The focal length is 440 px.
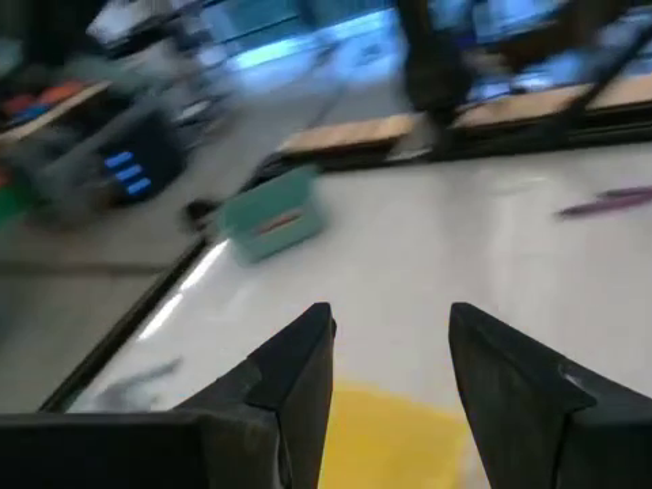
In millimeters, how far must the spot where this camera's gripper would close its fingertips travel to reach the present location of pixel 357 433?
287

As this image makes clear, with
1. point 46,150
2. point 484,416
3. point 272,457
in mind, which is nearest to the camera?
point 272,457

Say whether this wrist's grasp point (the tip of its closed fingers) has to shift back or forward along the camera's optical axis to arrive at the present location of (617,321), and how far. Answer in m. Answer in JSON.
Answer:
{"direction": "forward", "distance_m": 0.256}

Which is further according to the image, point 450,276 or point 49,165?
point 49,165

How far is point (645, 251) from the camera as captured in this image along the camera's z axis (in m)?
0.407

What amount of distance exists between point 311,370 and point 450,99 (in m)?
0.575

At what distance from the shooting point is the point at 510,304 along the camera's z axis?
0.430 metres

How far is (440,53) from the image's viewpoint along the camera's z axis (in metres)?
0.554

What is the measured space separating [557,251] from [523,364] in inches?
17.51

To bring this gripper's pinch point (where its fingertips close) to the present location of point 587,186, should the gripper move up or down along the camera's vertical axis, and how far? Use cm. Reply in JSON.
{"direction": "up", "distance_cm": 9.1}

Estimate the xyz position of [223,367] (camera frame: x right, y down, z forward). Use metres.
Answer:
(-0.124, 0.150, 0.540)

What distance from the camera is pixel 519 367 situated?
0.069m

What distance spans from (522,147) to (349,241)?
28.4 centimetres

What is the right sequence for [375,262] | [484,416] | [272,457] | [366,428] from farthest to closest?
[375,262]
[366,428]
[484,416]
[272,457]

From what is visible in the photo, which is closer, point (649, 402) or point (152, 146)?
point (649, 402)

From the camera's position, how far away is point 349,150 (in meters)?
0.833

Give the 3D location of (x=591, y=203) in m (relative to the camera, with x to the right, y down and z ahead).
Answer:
(0.310, -0.048, 0.494)

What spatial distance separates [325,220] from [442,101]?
0.806 ft

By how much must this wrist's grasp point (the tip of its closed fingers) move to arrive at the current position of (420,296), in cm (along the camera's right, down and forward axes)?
(9.1, 3.9, 38.4)

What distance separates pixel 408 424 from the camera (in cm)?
31.2

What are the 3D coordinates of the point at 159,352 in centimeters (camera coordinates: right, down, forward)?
(-23.2, 15.2, 62.7)

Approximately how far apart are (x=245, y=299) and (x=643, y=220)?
19.80 inches

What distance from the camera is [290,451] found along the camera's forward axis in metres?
0.065

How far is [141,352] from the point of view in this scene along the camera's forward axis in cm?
64.5

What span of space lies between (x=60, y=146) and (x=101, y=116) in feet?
1.127

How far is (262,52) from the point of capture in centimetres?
416.2

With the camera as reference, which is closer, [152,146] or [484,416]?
[484,416]
